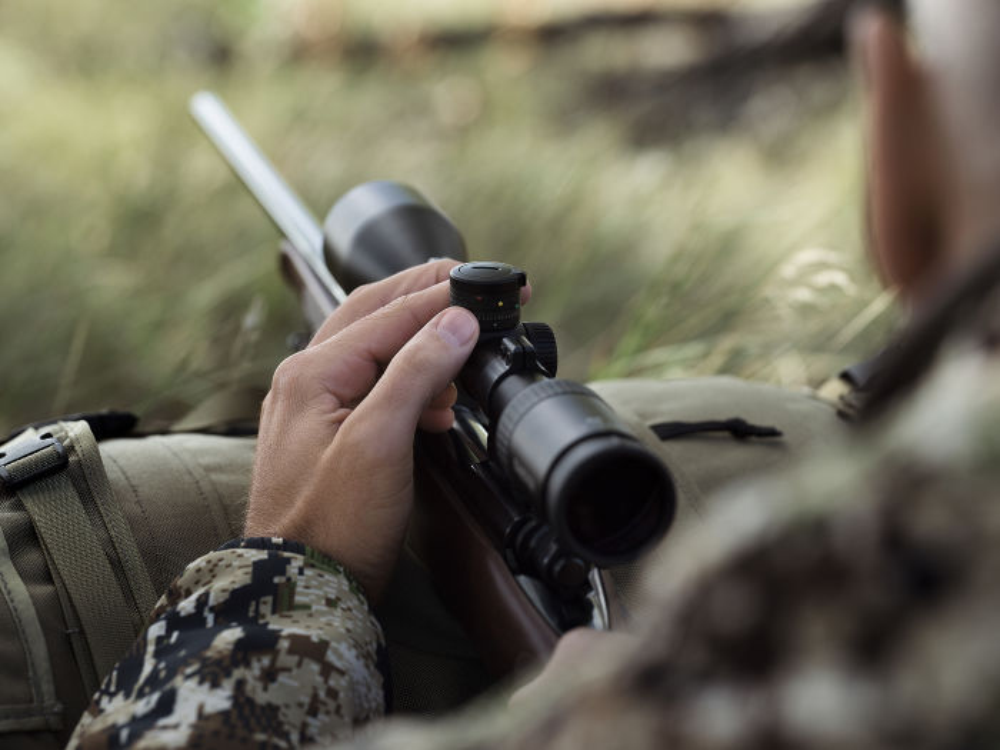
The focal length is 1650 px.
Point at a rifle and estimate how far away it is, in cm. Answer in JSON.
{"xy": [507, 426], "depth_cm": 110.1}
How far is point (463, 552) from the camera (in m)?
1.222
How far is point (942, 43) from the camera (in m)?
0.825
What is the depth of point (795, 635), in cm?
71.0
